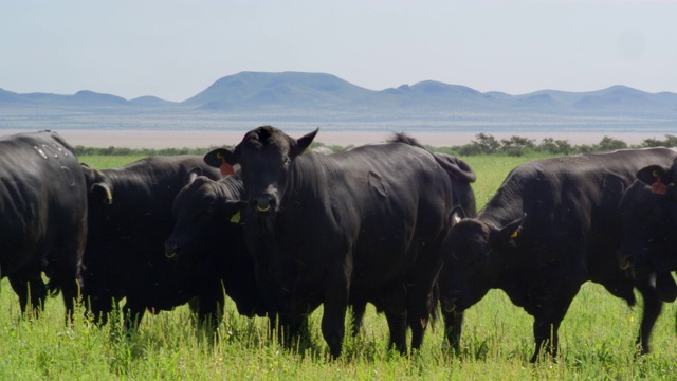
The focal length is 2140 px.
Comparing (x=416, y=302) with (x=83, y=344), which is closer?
(x=83, y=344)

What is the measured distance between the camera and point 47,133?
2058cm

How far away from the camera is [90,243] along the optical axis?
21141 mm

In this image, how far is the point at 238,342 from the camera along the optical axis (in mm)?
17437

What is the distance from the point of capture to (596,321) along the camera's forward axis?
2244cm

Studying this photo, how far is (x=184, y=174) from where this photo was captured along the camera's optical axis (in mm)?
21594

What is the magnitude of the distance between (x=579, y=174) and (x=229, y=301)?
716cm

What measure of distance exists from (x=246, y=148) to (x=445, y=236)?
3.58 m

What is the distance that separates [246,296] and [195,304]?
351cm

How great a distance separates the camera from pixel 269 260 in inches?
688

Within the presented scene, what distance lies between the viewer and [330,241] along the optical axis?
56.6ft

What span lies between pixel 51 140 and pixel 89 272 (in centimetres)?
158

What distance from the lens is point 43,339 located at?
16.2 meters

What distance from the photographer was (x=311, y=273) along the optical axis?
17.3 m

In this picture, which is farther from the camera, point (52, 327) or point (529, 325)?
point (529, 325)

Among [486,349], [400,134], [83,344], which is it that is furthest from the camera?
[400,134]

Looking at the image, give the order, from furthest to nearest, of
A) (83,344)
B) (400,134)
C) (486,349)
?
(400,134) > (486,349) > (83,344)

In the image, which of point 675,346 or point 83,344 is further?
point 675,346

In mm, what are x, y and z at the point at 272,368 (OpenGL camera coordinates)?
(-466, -1257, -15086)

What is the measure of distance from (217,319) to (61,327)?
7.26 ft

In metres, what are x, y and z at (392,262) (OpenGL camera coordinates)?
(0.49, -0.65, -19.16)

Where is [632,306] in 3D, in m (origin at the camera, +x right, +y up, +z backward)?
(2.86, -1.13, -20.83)

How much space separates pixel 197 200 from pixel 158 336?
1.40 meters
